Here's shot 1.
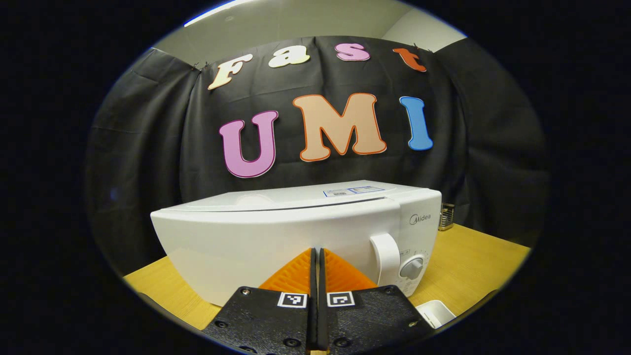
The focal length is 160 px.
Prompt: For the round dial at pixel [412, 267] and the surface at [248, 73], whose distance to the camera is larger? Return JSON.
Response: {"answer": "surface at [248, 73]"}

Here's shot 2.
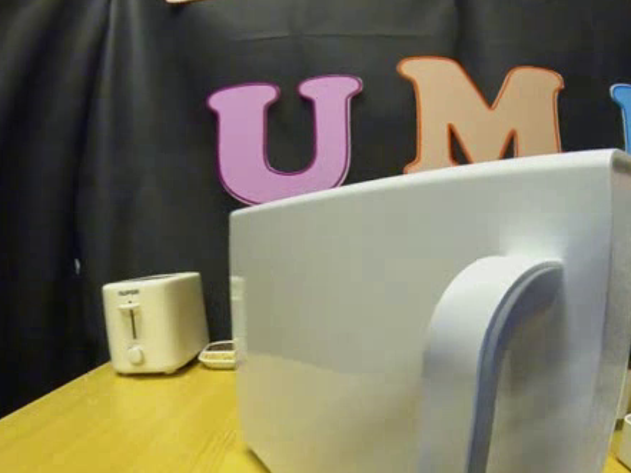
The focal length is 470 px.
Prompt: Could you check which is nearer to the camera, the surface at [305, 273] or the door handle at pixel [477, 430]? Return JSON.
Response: {"answer": "door handle at pixel [477, 430]"}

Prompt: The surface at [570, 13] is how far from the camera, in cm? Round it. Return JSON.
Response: {"answer_cm": 85}

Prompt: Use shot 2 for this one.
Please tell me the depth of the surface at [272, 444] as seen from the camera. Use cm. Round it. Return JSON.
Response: {"answer_cm": 30}

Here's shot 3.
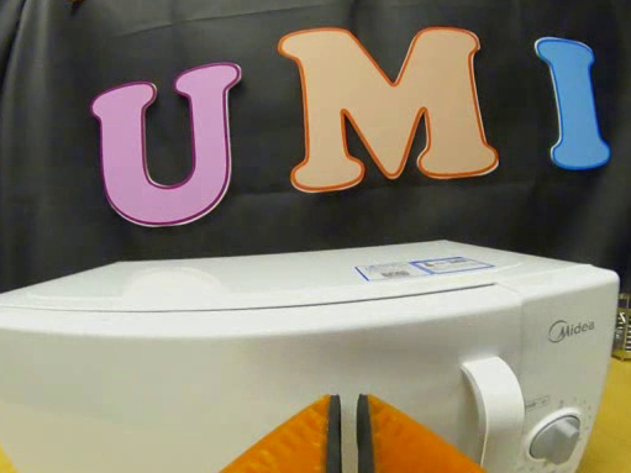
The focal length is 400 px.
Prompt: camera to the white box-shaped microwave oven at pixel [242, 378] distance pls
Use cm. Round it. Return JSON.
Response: {"answer_cm": 16}

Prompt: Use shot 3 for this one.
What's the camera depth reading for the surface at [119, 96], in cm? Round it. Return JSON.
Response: {"answer_cm": 65}

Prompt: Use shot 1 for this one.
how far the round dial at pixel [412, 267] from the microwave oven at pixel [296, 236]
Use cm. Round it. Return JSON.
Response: {"answer_cm": 16}

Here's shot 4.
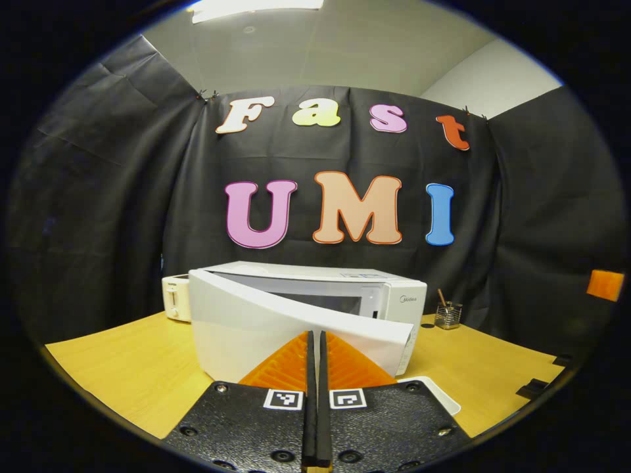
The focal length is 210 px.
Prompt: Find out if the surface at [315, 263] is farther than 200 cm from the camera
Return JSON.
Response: {"answer": false}

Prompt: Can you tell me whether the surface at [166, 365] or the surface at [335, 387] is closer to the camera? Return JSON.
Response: {"answer": "surface at [335, 387]"}

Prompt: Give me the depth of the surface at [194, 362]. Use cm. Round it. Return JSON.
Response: {"answer_cm": 32}

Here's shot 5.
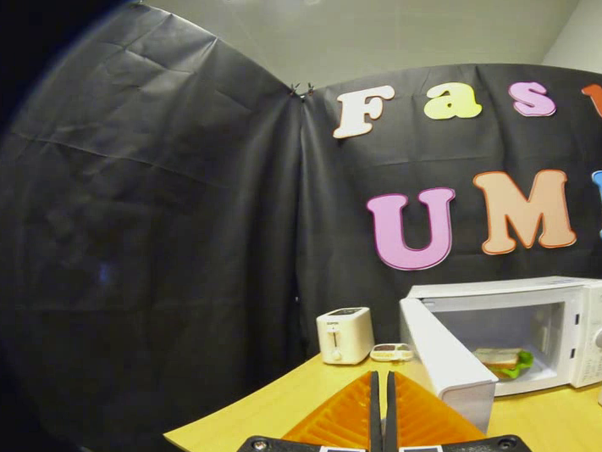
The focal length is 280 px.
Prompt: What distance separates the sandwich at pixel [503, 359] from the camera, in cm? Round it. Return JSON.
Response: {"answer_cm": 32}

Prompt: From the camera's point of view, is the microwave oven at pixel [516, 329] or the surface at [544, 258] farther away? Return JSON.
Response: {"answer": "surface at [544, 258]"}

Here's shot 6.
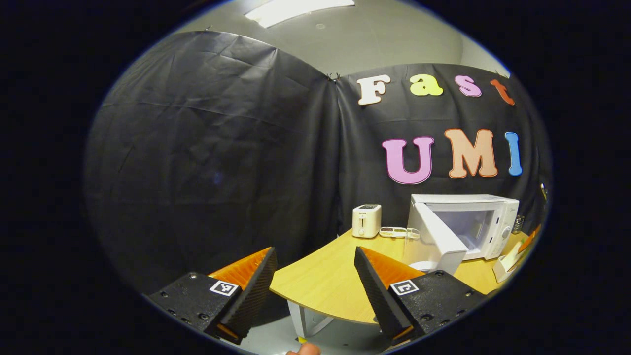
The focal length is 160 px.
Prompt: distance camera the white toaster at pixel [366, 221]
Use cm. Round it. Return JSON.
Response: {"answer_cm": 72}

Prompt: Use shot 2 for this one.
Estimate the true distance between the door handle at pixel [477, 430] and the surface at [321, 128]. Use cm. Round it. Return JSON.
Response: {"answer_cm": 85}

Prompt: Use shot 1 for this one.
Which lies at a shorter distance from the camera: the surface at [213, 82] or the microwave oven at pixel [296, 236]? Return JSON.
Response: {"answer": "microwave oven at pixel [296, 236]"}

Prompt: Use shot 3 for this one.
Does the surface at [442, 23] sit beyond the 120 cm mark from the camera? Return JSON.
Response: {"answer": false}

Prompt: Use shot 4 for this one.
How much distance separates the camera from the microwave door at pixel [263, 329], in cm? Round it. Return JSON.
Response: {"answer_cm": 17}

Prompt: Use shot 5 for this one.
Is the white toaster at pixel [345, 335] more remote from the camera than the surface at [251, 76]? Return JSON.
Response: {"answer": false}

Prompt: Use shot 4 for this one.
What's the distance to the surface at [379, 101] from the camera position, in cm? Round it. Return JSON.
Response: {"answer_cm": 89}

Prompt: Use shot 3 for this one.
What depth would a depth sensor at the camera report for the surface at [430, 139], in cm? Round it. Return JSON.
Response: {"answer_cm": 61}

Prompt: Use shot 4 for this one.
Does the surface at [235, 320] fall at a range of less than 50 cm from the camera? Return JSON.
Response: {"answer": true}

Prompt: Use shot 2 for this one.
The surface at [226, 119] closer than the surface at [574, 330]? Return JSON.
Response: {"answer": false}

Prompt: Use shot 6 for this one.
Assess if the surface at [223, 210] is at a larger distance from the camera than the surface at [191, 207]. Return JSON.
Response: {"answer": true}

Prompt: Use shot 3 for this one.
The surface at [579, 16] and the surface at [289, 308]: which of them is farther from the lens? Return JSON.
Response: {"answer": "surface at [579, 16]"}

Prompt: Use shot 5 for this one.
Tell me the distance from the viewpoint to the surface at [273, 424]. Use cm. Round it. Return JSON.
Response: {"answer_cm": 36}

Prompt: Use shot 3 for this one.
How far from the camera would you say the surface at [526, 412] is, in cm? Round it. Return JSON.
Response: {"answer_cm": 18}

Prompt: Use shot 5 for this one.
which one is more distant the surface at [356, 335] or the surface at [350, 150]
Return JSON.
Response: {"answer": "surface at [350, 150]"}

